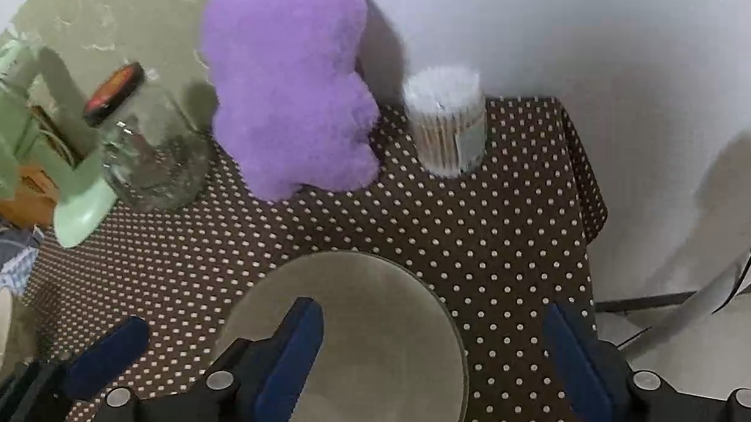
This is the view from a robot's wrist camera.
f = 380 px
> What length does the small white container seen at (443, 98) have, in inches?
Roughly 3.2 inches
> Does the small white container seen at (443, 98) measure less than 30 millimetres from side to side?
No
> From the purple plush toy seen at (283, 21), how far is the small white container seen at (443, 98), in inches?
Roughly 4.6 inches
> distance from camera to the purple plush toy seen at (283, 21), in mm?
Roughly 209 millimetres
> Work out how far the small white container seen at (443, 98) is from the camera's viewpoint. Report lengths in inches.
Roughly 9.5 inches
